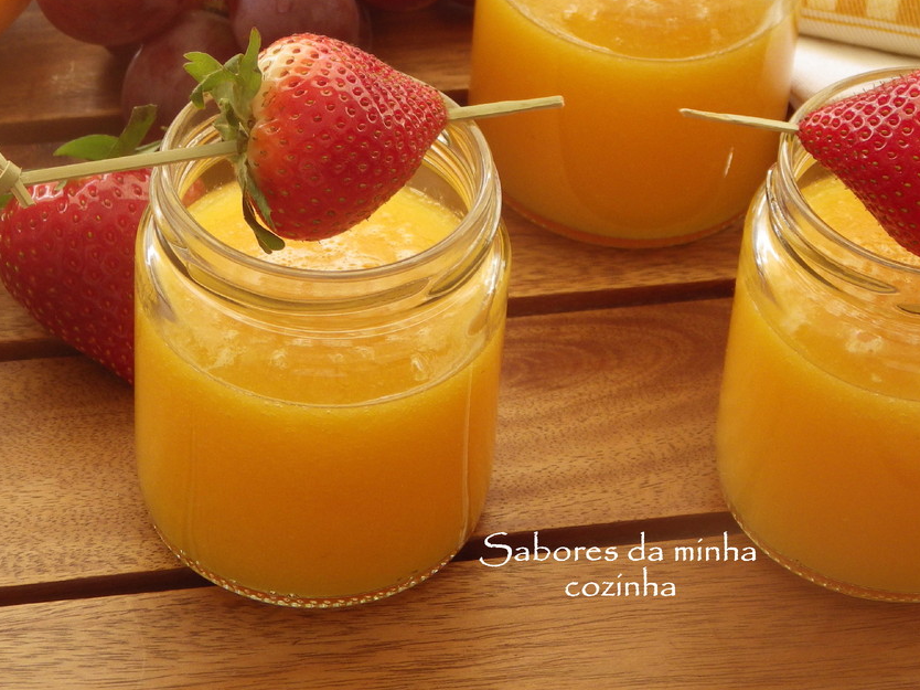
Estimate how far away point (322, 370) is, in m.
0.61
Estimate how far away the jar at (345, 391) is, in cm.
64.0
